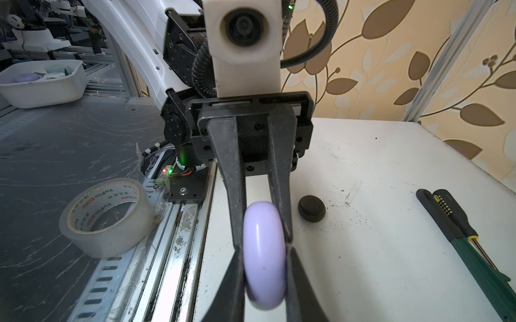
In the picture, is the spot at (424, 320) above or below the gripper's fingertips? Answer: below
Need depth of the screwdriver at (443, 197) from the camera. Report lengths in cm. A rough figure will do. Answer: 36 cm
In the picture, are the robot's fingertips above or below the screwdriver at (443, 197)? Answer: below
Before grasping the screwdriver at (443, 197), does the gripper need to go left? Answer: nope
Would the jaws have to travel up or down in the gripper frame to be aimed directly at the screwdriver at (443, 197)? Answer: down
